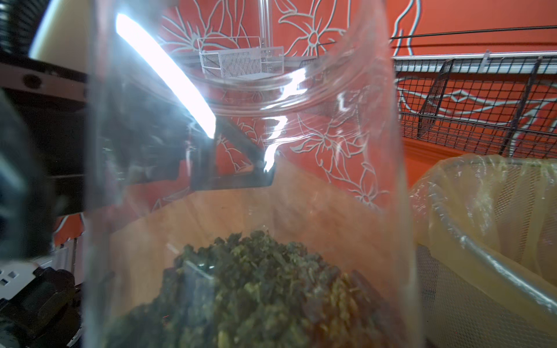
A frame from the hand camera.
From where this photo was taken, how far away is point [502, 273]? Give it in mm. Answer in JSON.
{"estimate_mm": 148}
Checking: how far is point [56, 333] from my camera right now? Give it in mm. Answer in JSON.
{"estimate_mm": 351}
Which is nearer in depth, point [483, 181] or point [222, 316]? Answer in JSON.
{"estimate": "point [222, 316]"}
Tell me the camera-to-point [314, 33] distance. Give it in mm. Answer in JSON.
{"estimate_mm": 627}
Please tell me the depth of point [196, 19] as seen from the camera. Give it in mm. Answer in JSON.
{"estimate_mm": 611}
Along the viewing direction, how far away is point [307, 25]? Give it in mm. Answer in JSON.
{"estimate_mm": 636}
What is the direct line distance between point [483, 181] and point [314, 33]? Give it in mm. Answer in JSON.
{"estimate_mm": 576}
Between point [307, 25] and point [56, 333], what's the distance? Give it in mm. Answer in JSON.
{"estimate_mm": 921}
